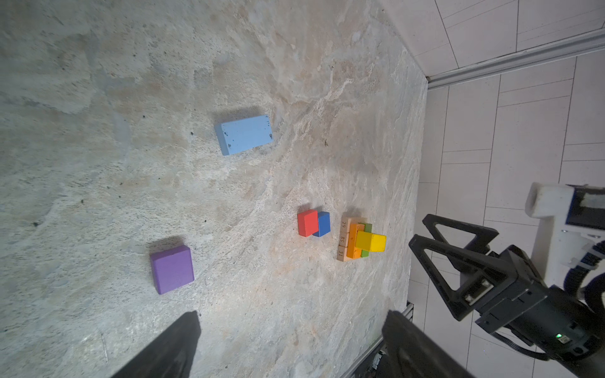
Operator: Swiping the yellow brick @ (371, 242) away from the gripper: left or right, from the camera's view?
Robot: right
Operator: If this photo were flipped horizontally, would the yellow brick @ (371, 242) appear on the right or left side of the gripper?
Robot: left
